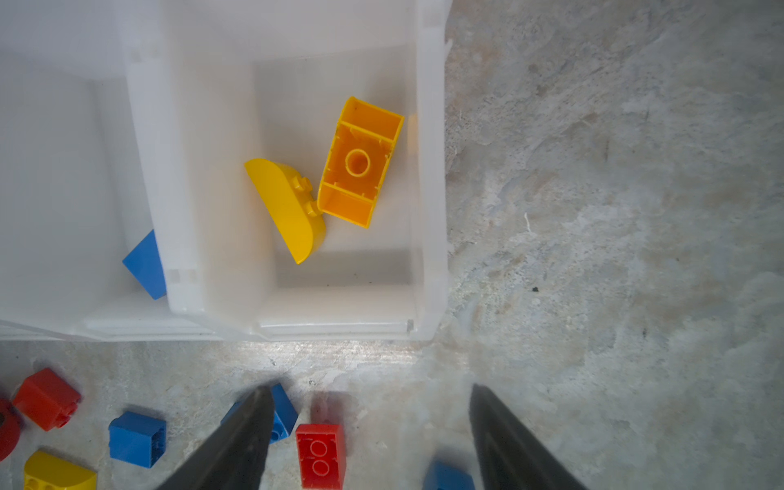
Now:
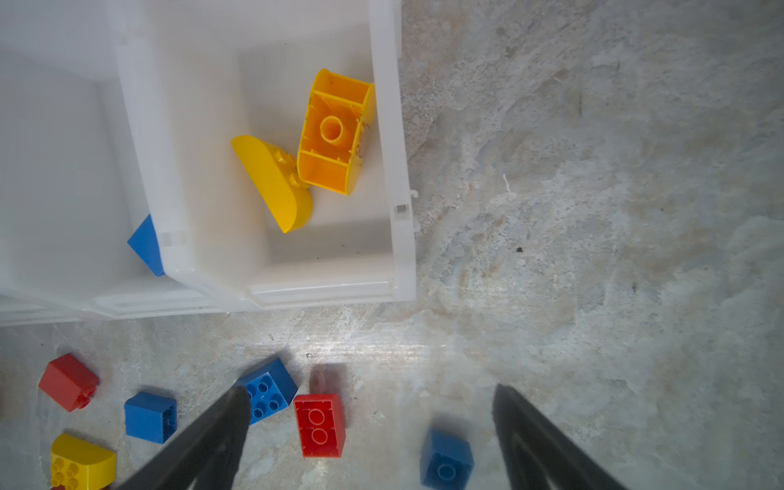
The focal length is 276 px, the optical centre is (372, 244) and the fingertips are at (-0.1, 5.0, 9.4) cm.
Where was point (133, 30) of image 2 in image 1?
[149, 46]
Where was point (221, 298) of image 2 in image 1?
[228, 332]
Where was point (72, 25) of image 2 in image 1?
[73, 26]
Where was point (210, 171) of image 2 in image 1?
[223, 200]
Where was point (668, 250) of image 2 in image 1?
[680, 299]
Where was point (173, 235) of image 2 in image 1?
[182, 272]
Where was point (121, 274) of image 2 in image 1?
[113, 294]
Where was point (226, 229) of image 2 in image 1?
[237, 261]
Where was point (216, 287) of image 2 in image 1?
[224, 324]
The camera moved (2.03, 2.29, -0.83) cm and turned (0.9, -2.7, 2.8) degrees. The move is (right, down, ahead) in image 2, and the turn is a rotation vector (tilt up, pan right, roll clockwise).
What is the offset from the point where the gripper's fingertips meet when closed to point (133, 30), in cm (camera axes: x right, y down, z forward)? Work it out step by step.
Match in image 1: (149, 46)
Lens distortion: small
Without the rotation = (149, 46) rotated by (-0.9, 2.7, -2.8) degrees = (163, 70)
Shift in y = 70 - 30 = 40 px
Pixels from centre = 70 - 244 = -174 px
Depth = (focal length * move down - pixels from centre * move ahead) / shift = (276 * 2.29 - (-174) * (-0.83)) / 40 = (632.04 - 144.42) / 40 = 487.62 / 40 = 12.2 cm
Right of the camera: about -10.6 cm
Down from the camera: about -9.0 cm
Offset = (right, down, depth) - fingertips = (-10.6, -9.0, 12.2) - (-0.1, 5.0, 9.4) = (-10.5, -14.0, 2.8) cm
Between the fingers? no
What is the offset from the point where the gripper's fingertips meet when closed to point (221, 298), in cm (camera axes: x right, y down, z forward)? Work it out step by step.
Match in image 1: (228, 332)
Lens distortion: small
Without the rotation = (228, 332) rotated by (-0.9, 2.7, -2.8) degrees = (248, 341)
Shift in y = 341 - 298 = 43 px
Pixels from centre = 341 - 244 = 97 px
Depth = (focal length * move down - pixels from centre * move ahead) / shift = (276 * 2.29 - 97 * (-0.83)) / 43 = (632.04 - (-80.51)) / 43 = 712.55 / 43 = 16.6 cm
Right of the camera: about -9.1 cm
Down from the camera: about 3.0 cm
Offset = (right, down, depth) - fingertips = (-9.1, 3.0, 16.6) - (-0.1, 5.0, 9.4) = (-9.0, -2.0, 7.2) cm
Between the fingers? no
